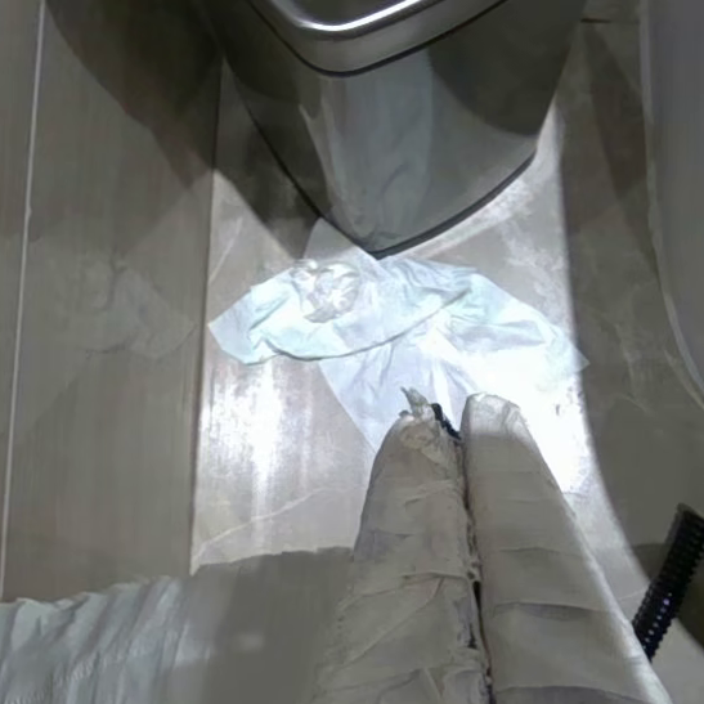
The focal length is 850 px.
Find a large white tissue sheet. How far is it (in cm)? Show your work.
Position in the image: (406, 323)
Opposite edges: (351, 416), (449, 265)
Apparent size = √((449 - 351)² + (416 - 265)²) = 180 px
True size ≈ 13.6 cm
Depth = focal length · true size / apparent size = 850 · 13.6 / 180 = 64.2 cm
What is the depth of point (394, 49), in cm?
35.8
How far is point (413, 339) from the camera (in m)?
0.629
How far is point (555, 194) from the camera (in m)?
0.651
